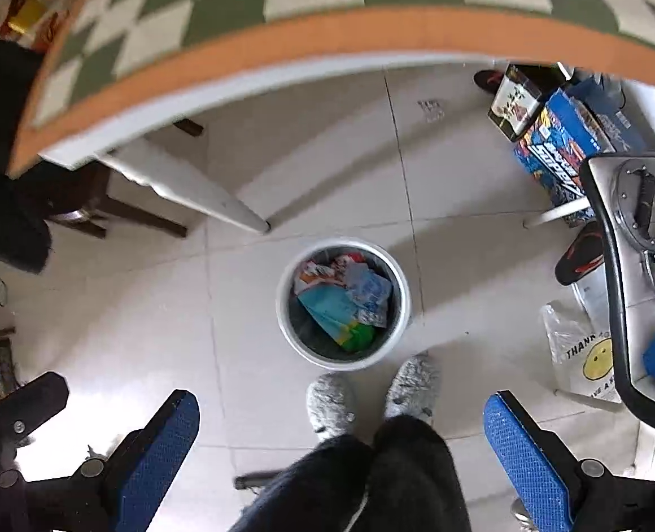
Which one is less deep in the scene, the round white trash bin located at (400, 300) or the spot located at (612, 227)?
the spot located at (612, 227)

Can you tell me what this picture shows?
It looks down at a person in dark pants standing on a pale tiled floor by a bin of wrappers, with a checkered table, some boxes and a plastic bag around, and two blue-padded gripper jaws at the lower edges.

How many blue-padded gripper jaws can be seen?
There are two blue-padded jaws.

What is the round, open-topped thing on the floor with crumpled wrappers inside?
It looks like a trash bin.

